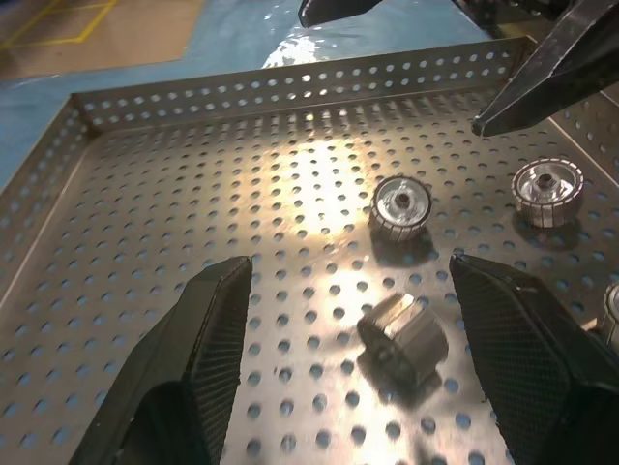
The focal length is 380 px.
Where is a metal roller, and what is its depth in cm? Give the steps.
Position in the image: (546, 186)
Edges: (547, 159), (547, 227)
Size in the image = 227 - 159 = 68 px
Physical size ≈ 4.0 cm
Depth = focal length · physical size / size in the image = 380 · 4.0 / 68 = 22.4 cm
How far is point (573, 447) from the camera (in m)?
0.063
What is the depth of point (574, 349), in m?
0.063
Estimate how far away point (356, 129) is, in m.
0.315
